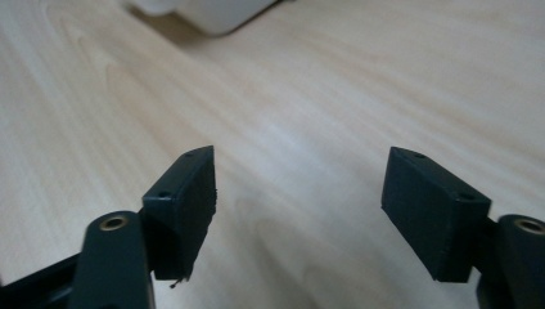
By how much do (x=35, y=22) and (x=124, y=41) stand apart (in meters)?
0.11

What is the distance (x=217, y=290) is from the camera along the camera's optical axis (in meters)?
0.11

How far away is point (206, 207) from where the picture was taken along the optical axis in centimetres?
8.8

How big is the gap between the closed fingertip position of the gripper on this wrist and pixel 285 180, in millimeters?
28

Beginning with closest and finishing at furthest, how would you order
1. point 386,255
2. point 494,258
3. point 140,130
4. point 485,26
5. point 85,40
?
1. point 494,258
2. point 386,255
3. point 140,130
4. point 485,26
5. point 85,40

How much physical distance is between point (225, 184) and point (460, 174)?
11.4 cm

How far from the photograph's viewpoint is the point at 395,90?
0.546 ft

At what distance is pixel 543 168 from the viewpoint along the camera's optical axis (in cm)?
13.0

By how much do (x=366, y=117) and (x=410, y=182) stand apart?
8.0 centimetres

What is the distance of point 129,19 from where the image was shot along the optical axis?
24.9 cm

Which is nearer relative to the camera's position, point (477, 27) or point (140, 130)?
point (140, 130)

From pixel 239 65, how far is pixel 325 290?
0.495 feet

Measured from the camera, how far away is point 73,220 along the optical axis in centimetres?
13.9

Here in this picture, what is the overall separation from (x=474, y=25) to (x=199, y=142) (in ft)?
0.67

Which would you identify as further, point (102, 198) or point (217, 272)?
point (102, 198)

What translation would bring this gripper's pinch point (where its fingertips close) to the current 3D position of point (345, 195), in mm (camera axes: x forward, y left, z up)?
(20, -26, -13)

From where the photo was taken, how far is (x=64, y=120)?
0.597 feet

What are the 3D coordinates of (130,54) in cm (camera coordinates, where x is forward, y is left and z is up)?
(21.7, 11.1, 7.8)

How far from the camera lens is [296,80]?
0.593 ft

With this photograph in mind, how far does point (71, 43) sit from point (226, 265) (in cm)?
23.9

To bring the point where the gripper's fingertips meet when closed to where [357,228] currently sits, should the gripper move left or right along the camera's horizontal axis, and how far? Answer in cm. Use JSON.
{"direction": "right", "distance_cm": 2.9}

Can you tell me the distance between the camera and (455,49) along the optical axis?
0.599 ft

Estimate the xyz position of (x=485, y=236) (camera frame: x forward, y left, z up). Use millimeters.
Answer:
(67, -51, -20)

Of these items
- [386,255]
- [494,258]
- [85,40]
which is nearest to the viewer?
[494,258]

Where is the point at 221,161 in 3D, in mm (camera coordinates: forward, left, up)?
(150, 27, -4)

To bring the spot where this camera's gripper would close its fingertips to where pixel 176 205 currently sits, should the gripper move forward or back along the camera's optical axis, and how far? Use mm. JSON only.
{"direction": "back", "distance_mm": 45}

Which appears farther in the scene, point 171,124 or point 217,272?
point 171,124
